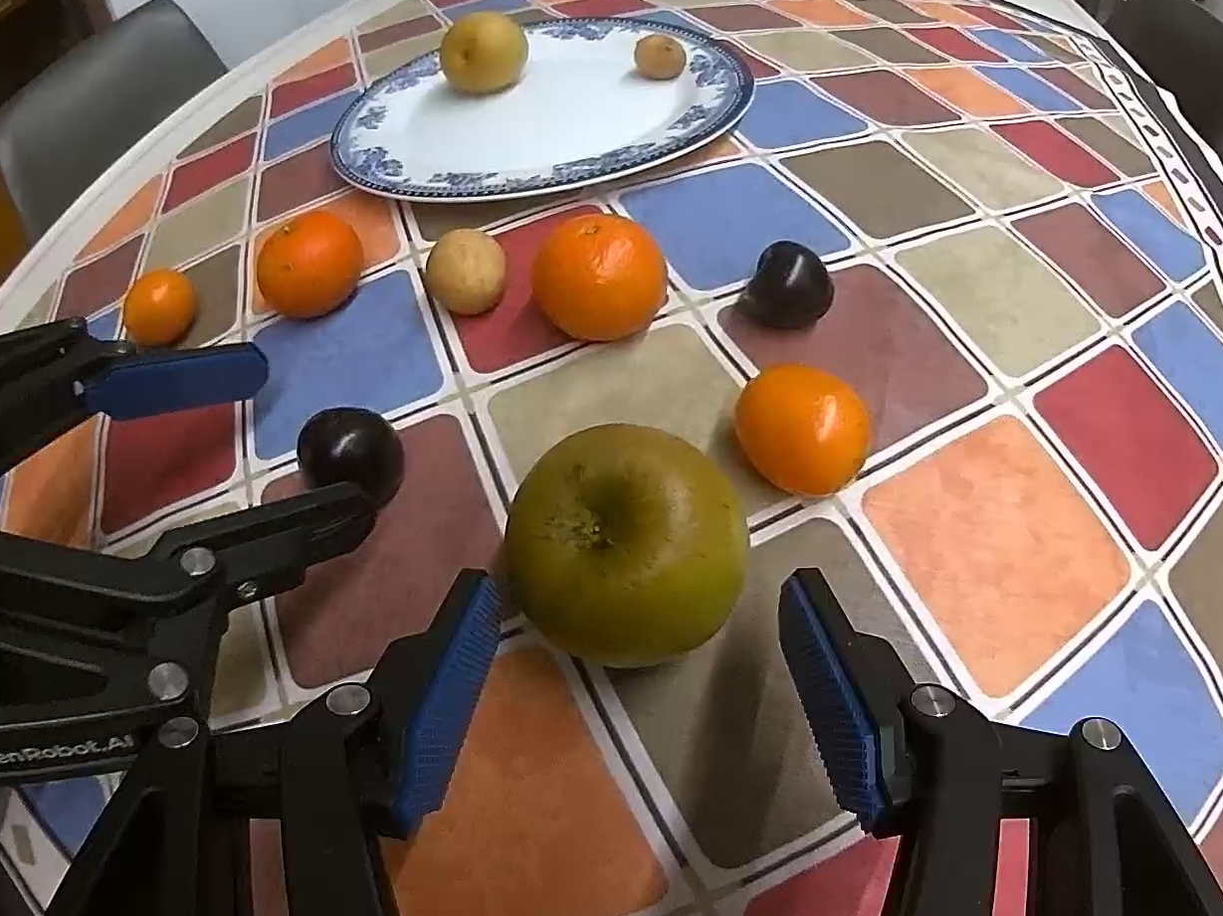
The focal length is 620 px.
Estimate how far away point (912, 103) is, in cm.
29.0
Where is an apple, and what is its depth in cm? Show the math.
Location: (627, 546)
Endpoints: (507, 530), (746, 562)
Size in the image = √((746 - 507)² + (562 - 530)²) = 241 px
True size ≈ 4.5 cm
Depth = focal length · true size / size in the image = 620 · 4.5 / 241 = 11.6 cm
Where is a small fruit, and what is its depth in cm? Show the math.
Location: (804, 429)
Endpoints: (736, 404), (866, 455)
Size in the image = √((866 - 736)² + (455 - 404)²) = 140 px
True size ≈ 3.4 cm
Depth = focal length · true size / size in the image = 620 · 3.4 / 140 = 15.1 cm
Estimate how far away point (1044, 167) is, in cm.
25.7
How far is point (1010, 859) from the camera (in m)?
0.095
